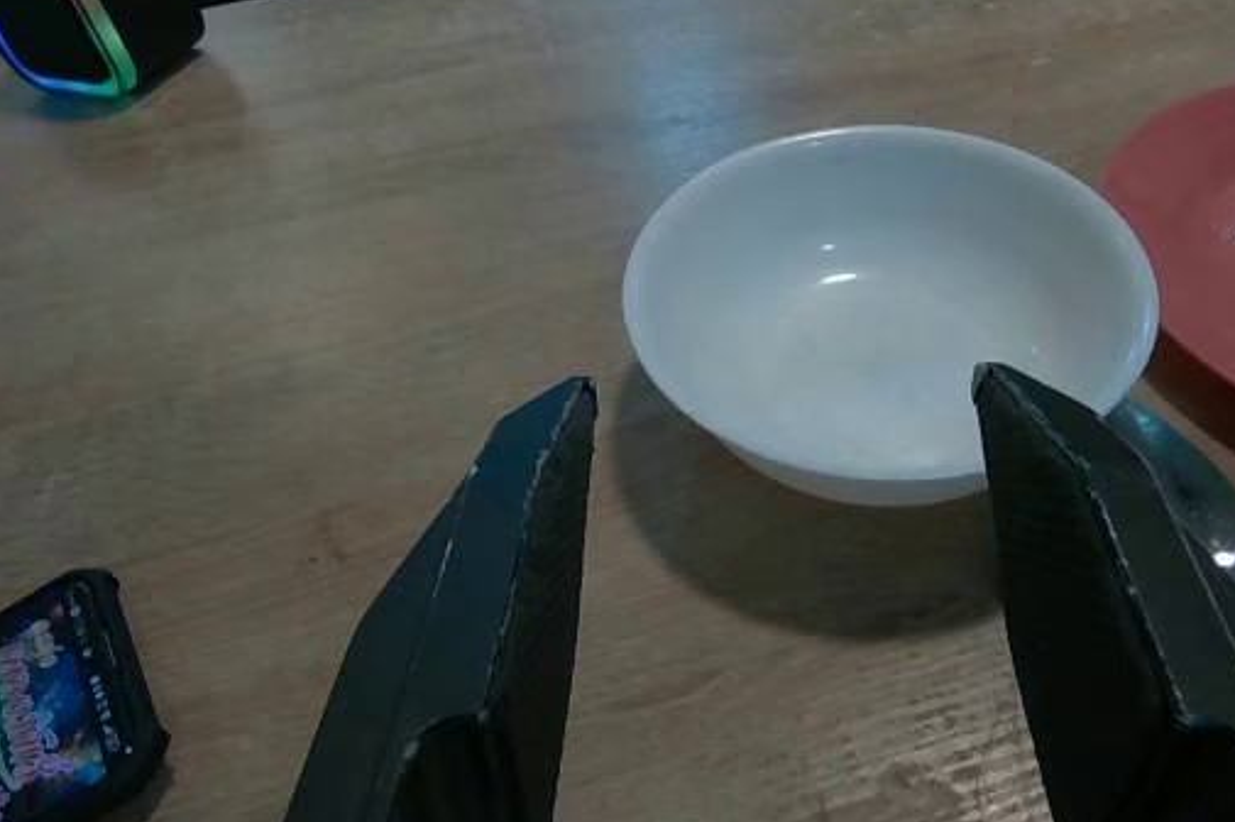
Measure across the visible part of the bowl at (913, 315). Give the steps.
Actual span ≈ 14.7 cm
Edges: (624, 315), (1155, 315)
Span in the image = 1155 − 624 = 531 px
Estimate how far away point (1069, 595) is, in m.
0.082
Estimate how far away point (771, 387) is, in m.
0.305
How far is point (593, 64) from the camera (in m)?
0.501
